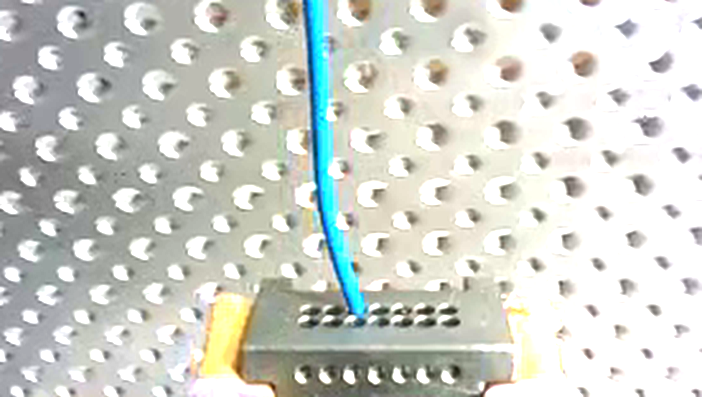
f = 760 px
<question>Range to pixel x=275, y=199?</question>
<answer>about 0.248m</answer>
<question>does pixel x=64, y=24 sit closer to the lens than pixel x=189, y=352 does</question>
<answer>yes</answer>
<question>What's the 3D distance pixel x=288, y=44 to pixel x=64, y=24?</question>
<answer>about 0.064m</answer>
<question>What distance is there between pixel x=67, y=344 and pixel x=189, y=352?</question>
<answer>about 0.046m</answer>
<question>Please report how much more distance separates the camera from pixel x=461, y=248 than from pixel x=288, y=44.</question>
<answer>about 0.036m</answer>
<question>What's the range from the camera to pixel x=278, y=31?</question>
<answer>about 0.214m</answer>
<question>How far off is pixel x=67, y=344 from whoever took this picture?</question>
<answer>about 0.293m</answer>
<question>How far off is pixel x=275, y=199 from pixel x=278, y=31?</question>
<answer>about 0.058m</answer>
